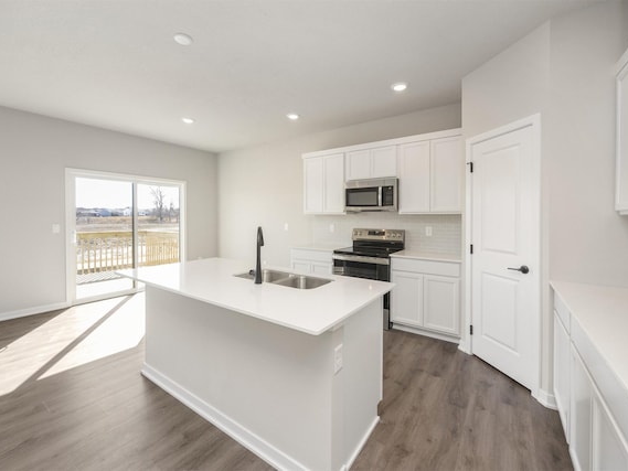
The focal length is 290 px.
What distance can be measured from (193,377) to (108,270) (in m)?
3.81

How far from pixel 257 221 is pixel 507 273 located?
4362mm

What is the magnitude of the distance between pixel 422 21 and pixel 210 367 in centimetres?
288

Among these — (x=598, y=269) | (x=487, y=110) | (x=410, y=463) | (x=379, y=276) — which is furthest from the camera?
(x=379, y=276)

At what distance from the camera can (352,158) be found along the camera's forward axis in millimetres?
4119

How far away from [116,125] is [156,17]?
3.03 meters

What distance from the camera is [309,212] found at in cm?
471

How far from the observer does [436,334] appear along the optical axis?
333 centimetres

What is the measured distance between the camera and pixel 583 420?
1334mm

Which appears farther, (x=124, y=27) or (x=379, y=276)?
(x=379, y=276)

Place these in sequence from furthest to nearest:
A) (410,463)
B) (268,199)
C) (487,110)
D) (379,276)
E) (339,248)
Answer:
(268,199), (339,248), (379,276), (487,110), (410,463)

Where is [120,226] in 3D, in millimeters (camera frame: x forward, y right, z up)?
(4963, -3263, 152)

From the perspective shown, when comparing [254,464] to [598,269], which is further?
[598,269]

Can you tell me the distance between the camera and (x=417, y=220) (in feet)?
12.7

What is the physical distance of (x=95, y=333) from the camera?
11.2ft

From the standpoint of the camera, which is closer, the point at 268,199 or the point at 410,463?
the point at 410,463

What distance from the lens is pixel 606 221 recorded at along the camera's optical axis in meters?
1.94

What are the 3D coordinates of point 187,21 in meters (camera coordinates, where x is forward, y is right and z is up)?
(2.10, -0.91, 1.53)

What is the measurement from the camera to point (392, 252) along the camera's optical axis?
12.8 feet

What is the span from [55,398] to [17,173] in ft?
10.7

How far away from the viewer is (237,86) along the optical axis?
10.3 ft

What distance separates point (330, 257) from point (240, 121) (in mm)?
2361

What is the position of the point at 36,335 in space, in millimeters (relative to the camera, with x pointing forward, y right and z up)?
(3330, -3138, -1136)
